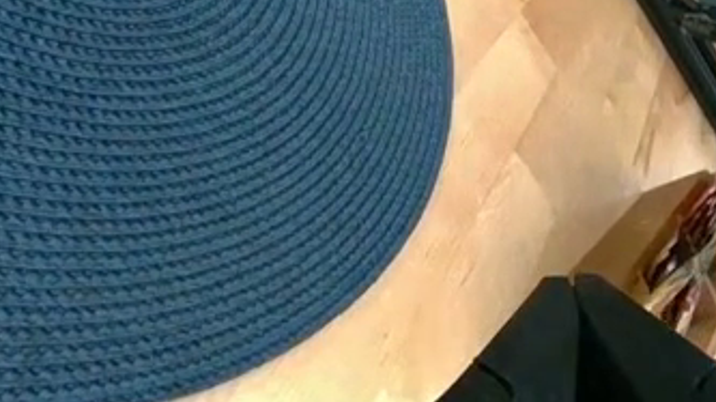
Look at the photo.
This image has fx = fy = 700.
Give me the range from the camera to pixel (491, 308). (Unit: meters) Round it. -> 0.34
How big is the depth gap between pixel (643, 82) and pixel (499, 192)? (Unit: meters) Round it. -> 0.18
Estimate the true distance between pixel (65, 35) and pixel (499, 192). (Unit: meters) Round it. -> 0.22
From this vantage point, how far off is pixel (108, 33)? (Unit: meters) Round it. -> 0.25
